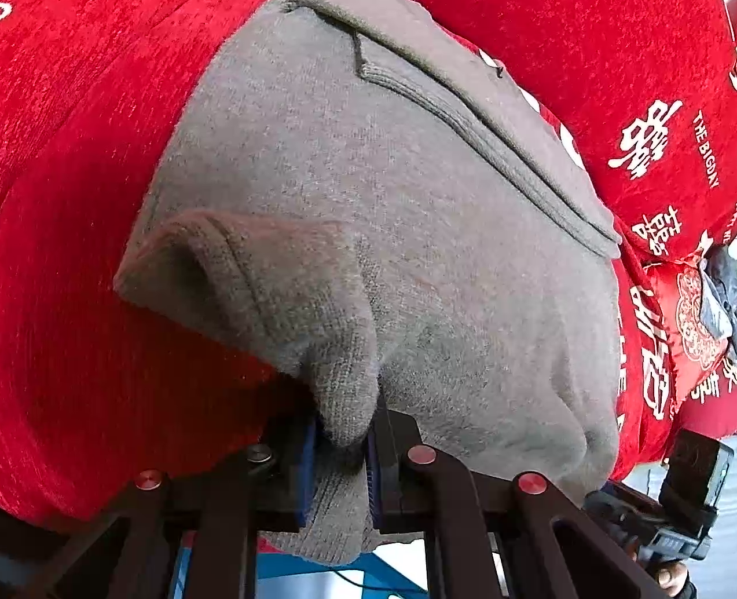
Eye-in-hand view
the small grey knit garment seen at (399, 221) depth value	14 centimetres.
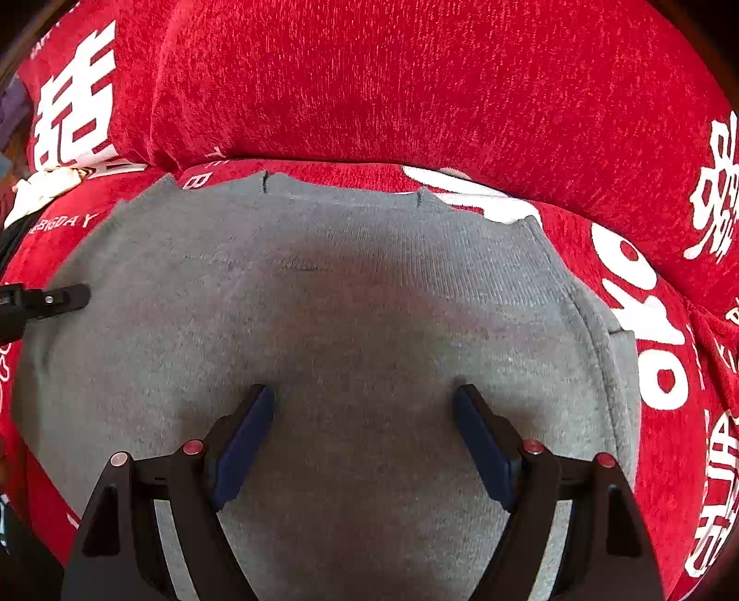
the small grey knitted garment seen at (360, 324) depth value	13 centimetres.
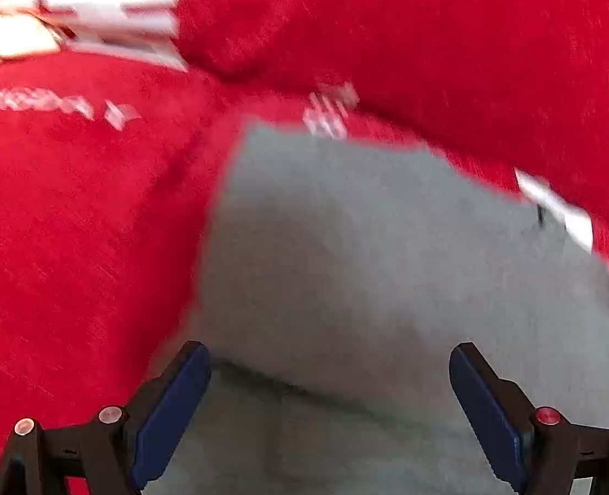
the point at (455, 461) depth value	13 centimetres.
